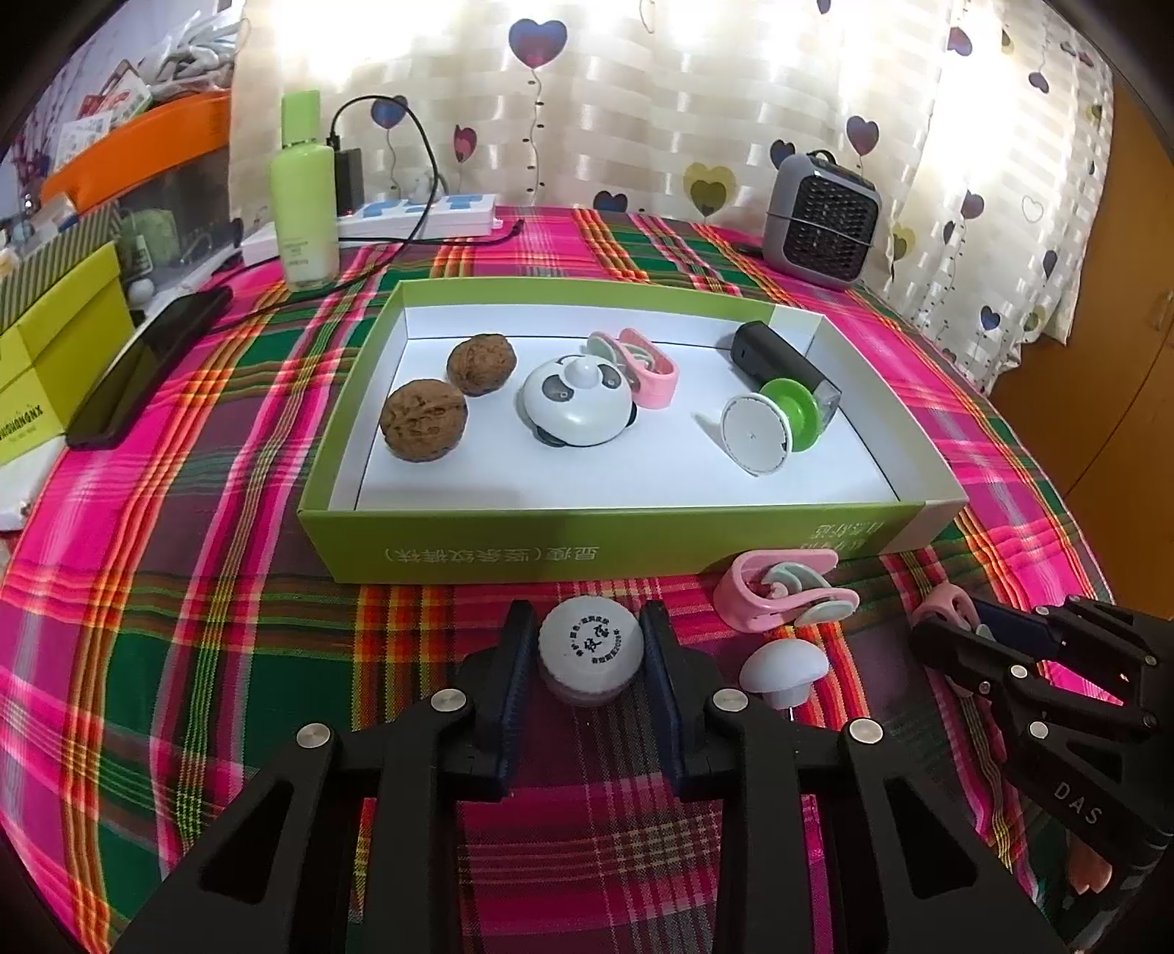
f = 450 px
### Does the width of the panda-faced gadget exceed 0.08 meters? (Y/N)
N

### If I'm looking through this camera, how far away is the green-and-white box located at (x=878, y=478), in meters?
0.189 meters

### In terms of distance to the camera, which is greater: the grey heater or the white cap located at (x=588, y=641)?
the grey heater

